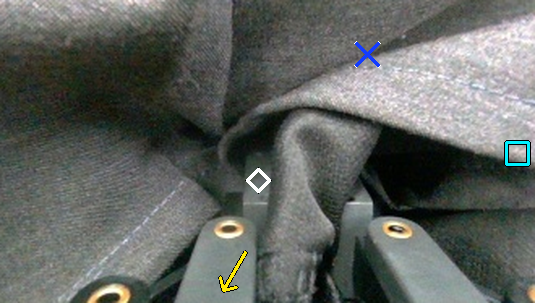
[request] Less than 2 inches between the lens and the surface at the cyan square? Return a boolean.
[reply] False
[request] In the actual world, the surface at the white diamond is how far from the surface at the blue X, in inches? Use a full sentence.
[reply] The actual distance between the surface at the white diamond and the surface at the blue X is close to 1.6 inches.
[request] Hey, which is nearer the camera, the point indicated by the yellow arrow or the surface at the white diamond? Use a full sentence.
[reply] From the camera's viewpoint, the closer of the point indicated by the yellow arrow and the surface at the white diamond is the point indicated by the yellow arrow.
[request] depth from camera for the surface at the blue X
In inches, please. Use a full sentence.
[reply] From the viewpoint of this photo, the surface at the blue X is 3.4 inches away.
